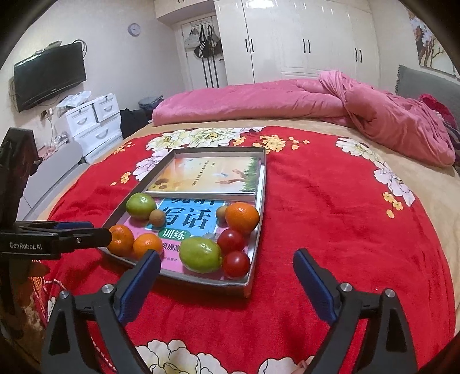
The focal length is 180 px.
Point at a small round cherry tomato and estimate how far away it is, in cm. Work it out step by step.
Location: (237, 263)
Opposite edges: (222, 264), (250, 264)
Span in pixels = 250 - 222 = 28 px
True span ≈ 2.8 cm
Depth = focal length * true span / span in pixels = 180 * 2.8 / 28 = 18.0 cm
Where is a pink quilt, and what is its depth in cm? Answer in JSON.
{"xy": [259, 100], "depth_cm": 64.6}
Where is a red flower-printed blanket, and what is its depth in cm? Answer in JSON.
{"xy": [336, 200], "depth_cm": 24.2}
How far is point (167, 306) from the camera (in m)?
0.162
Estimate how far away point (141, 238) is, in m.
0.197
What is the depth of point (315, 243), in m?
0.197
